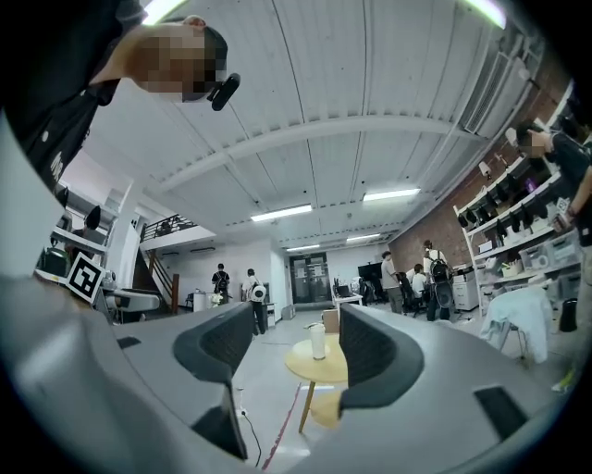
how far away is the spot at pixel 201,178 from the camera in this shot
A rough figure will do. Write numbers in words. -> two hundred twelve centimetres
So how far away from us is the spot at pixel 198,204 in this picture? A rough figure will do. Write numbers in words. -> two hundred eighty-one centimetres
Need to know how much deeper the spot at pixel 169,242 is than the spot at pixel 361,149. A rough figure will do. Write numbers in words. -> two hundred fifty-two centimetres
